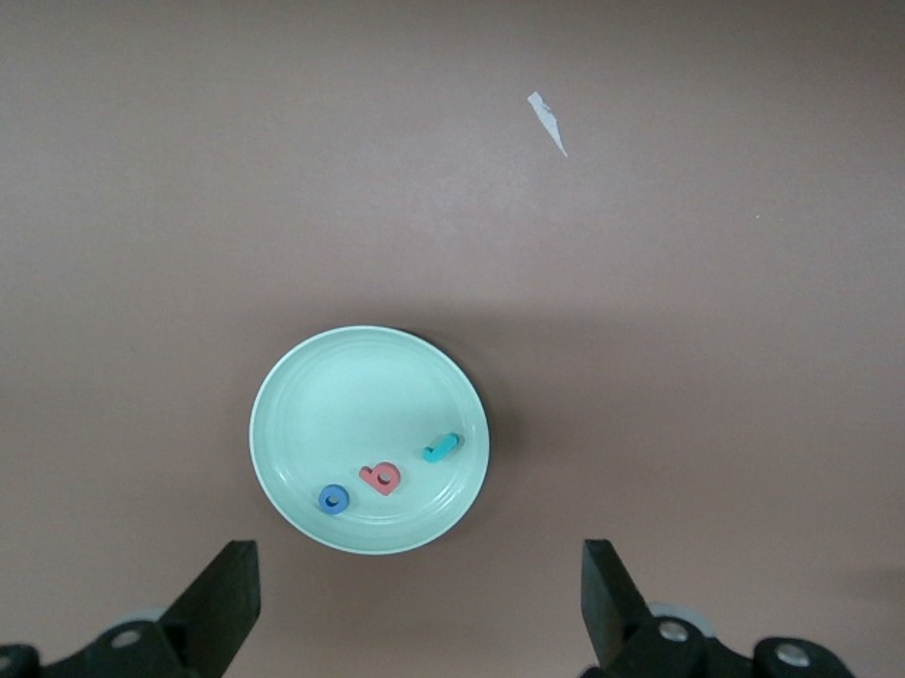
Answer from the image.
Width-wise, the green plate comes in at 7.7 inches.
